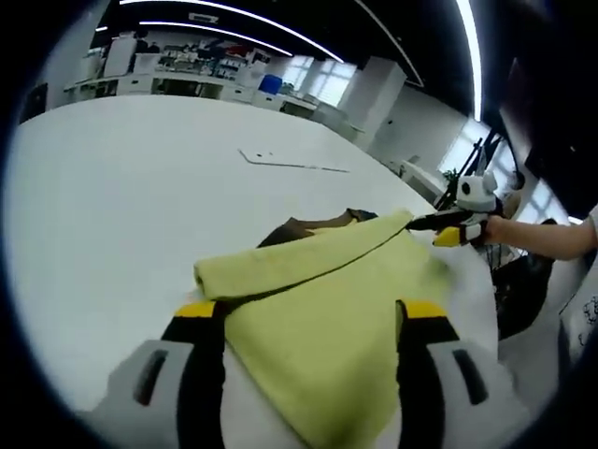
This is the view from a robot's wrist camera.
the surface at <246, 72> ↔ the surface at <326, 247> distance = 2.453 m
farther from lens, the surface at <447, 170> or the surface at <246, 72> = the surface at <447, 170>
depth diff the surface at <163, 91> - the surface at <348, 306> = 1.678 m
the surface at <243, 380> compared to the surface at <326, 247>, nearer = the surface at <243, 380>
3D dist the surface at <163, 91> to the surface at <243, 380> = 3.384 m
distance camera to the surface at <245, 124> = 0.496 m
